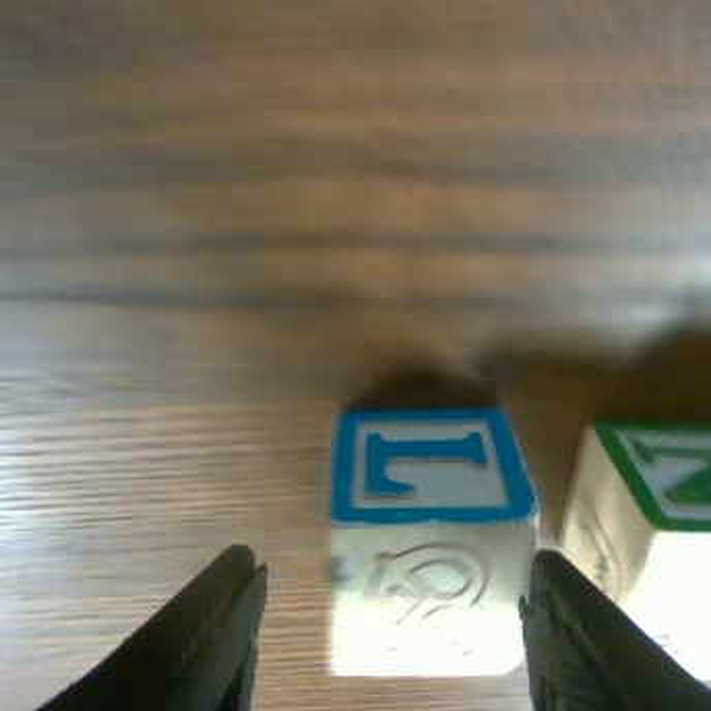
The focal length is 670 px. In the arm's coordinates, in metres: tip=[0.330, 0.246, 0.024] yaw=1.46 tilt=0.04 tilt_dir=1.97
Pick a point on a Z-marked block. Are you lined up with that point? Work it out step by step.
Z-marked block: at (435, 517)
Where the gripper would land: (389, 583)
Offset right in the image ≈ 0.007 m
Offset up in the image ≈ 0.011 m
Image right, in the arm's axes = (cos(yaw), sin(yaw)) = (cos(1.46), sin(1.46)) = (0.111, 0.994)
Image up, in the arm's axes = (-sin(yaw), cos(yaw)) = (-0.994, 0.111)
Move = offset right × image right + offset up × image up = 0.007 × (0.111, 0.994) + 0.011 × (-0.994, 0.111) = (-0.010, 0.008) m
New position = tip + move = (0.330, 0.246) + (-0.010, 0.008) = (0.320, 0.254) m
Distance to move = √((-0.010)² + 0.008²) = 0.013 m
Lined up (within 0.02 m)? 0.013 < 0.02, so yes
